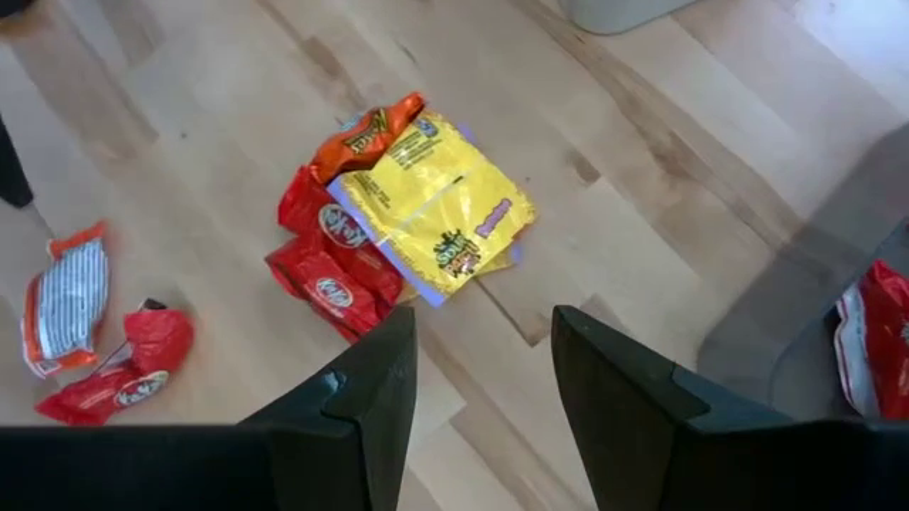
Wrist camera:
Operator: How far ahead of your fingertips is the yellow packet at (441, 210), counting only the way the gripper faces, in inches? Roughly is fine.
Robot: 5 inches
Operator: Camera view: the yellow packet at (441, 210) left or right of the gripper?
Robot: left
